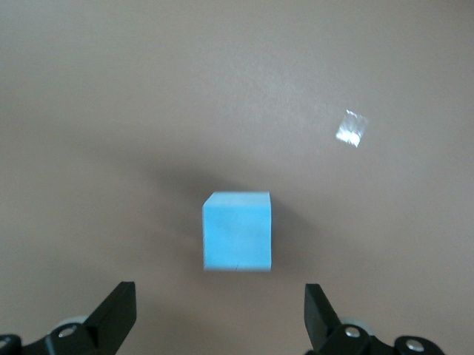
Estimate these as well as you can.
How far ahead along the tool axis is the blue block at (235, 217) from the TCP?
9.8 cm.
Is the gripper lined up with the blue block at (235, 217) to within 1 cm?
Nope.
